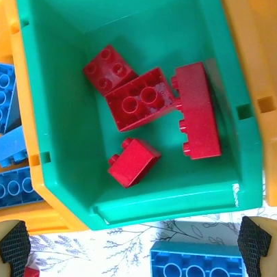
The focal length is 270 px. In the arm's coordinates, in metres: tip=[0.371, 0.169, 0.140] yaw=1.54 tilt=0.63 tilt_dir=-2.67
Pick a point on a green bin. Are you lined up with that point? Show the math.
Green bin: pixel (57, 47)
Spot straight below the gripper: (174, 197)
Error right in the picture ~ -0.078 m
Error up in the picture ~ 0.106 m
Picture right, in the arm's axes = (cos(yaw), sin(yaw)) = (cos(1.54), sin(1.54)) = (0.031, 1.000)
Picture up, in the arm's axes = (-sin(yaw), cos(yaw)) = (-1.000, 0.031)
Move = error right * picture right + error up * picture up = -0.078 * (0.031, 1.000) + 0.106 * (-1.000, 0.031) = (-0.108, -0.075) m
New position = tip + move = (0.371, 0.169) + (-0.108, -0.075) = (0.263, 0.094) m
Length of the move = sqrt((-0.108)**2 + (-0.075)**2) = 0.131 m
Lined up (within 0.02 m)? 0.131 >= 0.02, so no
